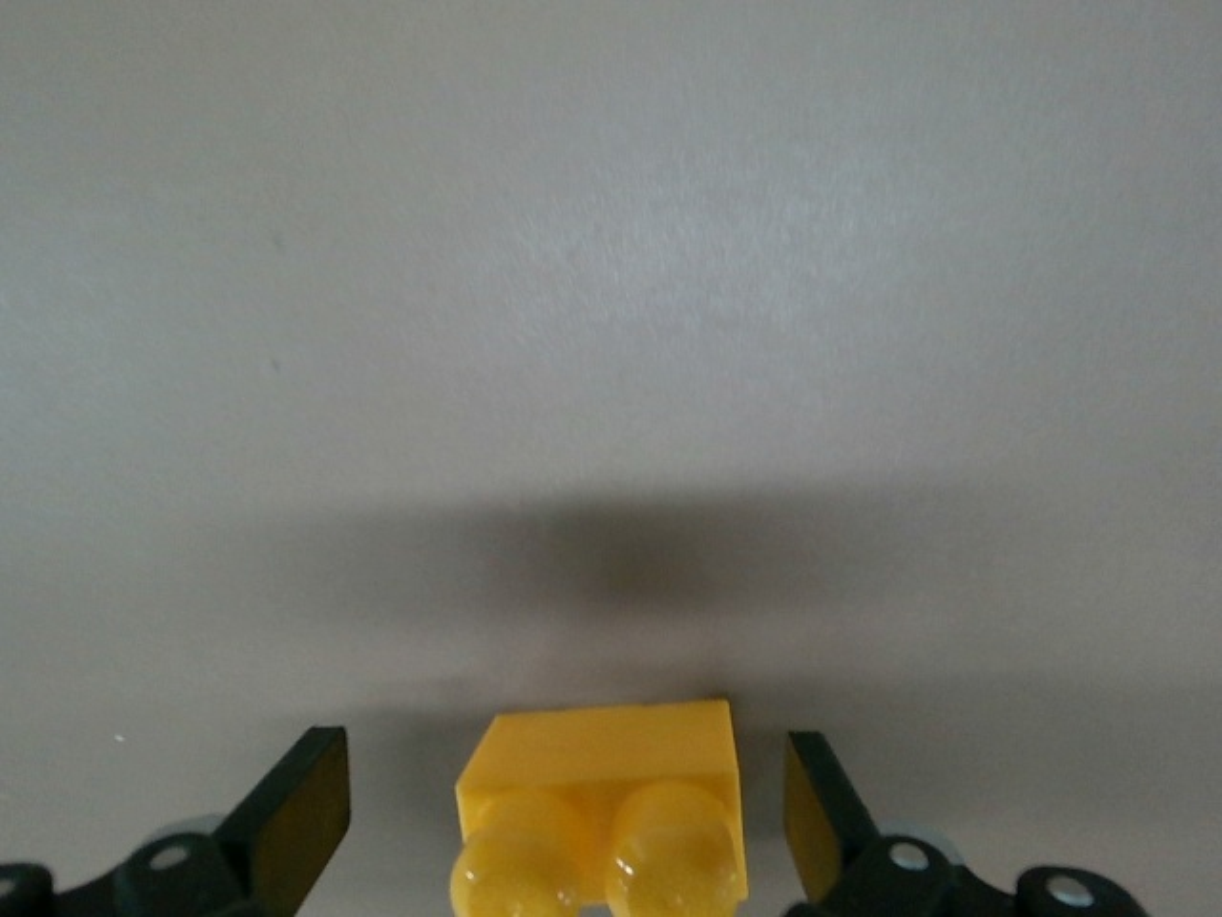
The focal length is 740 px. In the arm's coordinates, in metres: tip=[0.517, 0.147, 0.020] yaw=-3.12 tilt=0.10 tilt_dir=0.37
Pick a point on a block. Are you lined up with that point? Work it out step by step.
Block: at (598, 814)
Where the gripper would land: (570, 746)
Error right in the picture ≈ 0.008 m
Error up in the picture ≈ -0.008 m
Picture right, in the arm's axes = (cos(yaw), sin(yaw)) = (cos(-3.12), sin(-3.12)) = (-1.000, -0.022)
Picture up, in the arm's axes = (-sin(yaw), cos(yaw)) = (0.022, -1.000)
Move = error right × picture right + error up × picture up = 0.008 × (-1.000, -0.022) + (-0.008) × (0.022, -1.000) = (-0.008, 0.008) m
Goal = tip + move = (0.517, 0.147) + (-0.008, 0.008) = (0.509, 0.155) m
Length of the move = √((-0.008)² + 0.008²) = 0.011 m
Lined up (within 0.02 m)? 0.011 < 0.02, so yes
